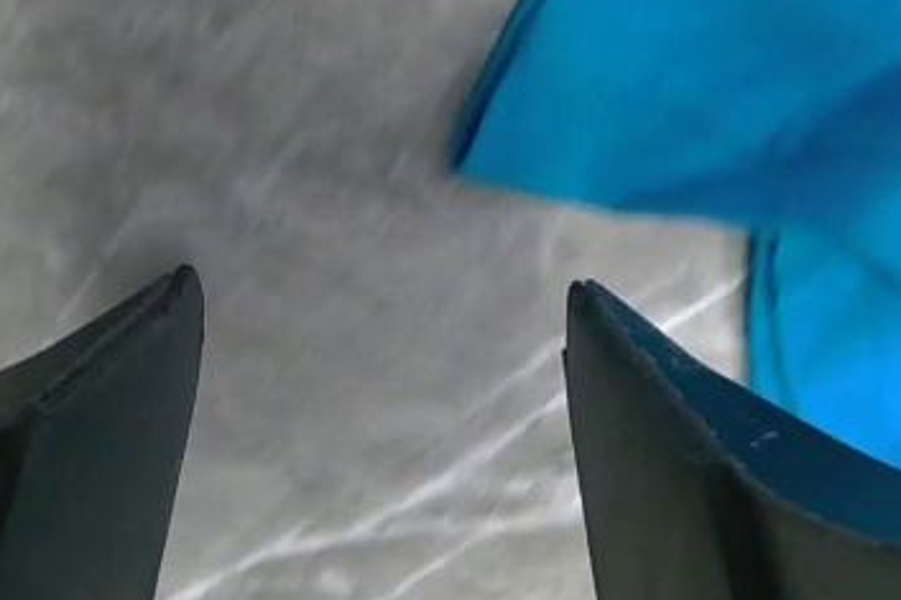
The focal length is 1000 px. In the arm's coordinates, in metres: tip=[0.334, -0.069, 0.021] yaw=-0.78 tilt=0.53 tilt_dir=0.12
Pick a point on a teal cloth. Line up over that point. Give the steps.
Teal cloth: pixel (879, 1)
Where the gripper would land: (359, 261)
Offset right in the image: about 0.082 m
Offset up in the image: about 0.038 m
Image right, in the arm's axes = (cos(yaw), sin(yaw)) = (cos(-0.78), sin(-0.78)) = (0.711, -0.703)
Image up, in the arm's axes = (-sin(yaw), cos(yaw)) = (0.703, 0.711)
Move = offset right * image right + offset up * image up = 0.082 * (0.711, -0.703) + 0.038 * (0.703, 0.711) = (0.085, -0.031) m
Goal = tip + move = (0.334, -0.069) + (0.085, -0.031) = (0.419, -0.100) m
Length of the move = sqrt(0.085^2 + (-0.031)^2) = 0.090 m
Lined up before moving (within 0.02 m)? 0.090 >= 0.02, so no
